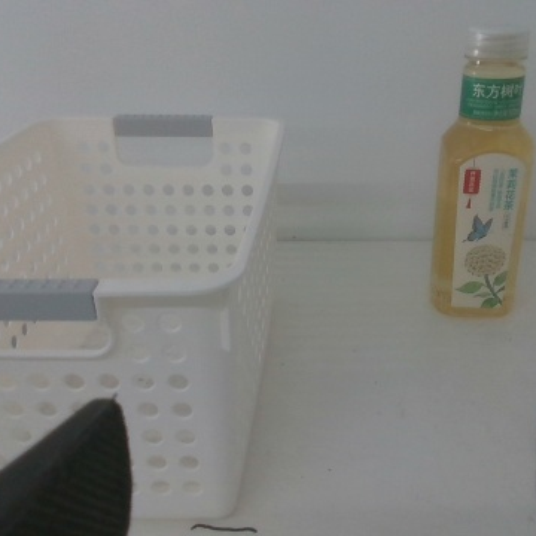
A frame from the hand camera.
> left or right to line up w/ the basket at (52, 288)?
Left, that's it.
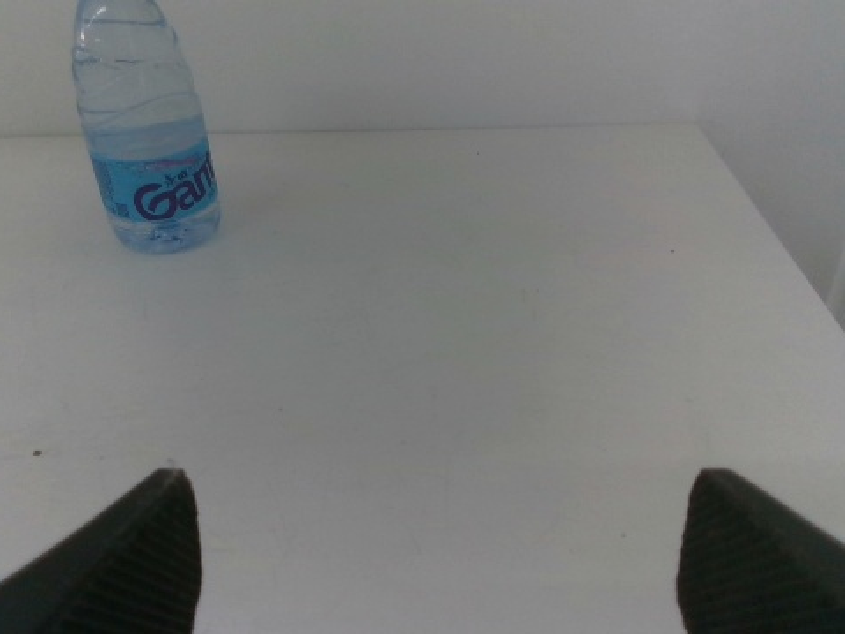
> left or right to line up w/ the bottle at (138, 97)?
Left, that's it.
